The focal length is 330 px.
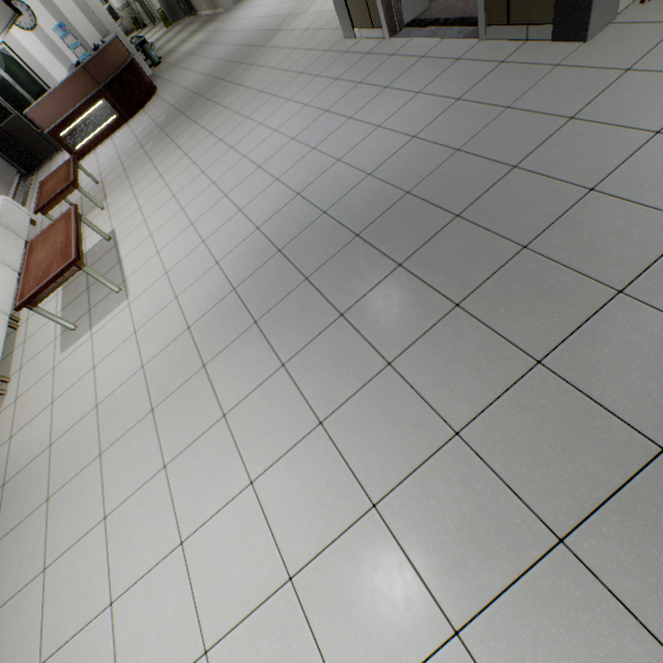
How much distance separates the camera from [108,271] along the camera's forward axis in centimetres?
405

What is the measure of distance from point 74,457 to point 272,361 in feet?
5.94

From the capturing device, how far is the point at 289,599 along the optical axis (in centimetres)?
146

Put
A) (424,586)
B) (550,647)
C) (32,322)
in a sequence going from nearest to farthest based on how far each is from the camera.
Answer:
1. (550,647)
2. (424,586)
3. (32,322)

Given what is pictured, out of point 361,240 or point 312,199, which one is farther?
point 312,199

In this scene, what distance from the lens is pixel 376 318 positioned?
6.66 feet

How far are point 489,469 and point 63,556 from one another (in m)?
2.61

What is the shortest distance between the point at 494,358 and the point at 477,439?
405 mm

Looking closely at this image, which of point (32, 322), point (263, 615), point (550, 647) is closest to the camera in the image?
point (550, 647)

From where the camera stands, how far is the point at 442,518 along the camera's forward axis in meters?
1.38

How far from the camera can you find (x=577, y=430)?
52.7 inches

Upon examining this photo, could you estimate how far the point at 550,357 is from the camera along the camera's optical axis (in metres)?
1.52

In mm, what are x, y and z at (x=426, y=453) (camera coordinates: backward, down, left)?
(-1530, 562, -438)

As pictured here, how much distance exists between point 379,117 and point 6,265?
5.66 m

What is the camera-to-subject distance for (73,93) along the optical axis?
7262mm

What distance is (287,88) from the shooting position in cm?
468

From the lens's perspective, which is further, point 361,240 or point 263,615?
point 361,240

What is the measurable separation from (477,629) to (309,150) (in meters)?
3.82

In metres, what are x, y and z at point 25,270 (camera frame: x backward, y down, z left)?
(-3.67, -0.67, 3.39)

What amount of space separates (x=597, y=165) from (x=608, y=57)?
1121 millimetres

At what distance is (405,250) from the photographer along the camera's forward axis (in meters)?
2.21

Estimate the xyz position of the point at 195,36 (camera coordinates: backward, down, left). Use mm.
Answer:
(-10344, -9196, 4251)

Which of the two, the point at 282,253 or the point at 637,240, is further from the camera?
the point at 282,253
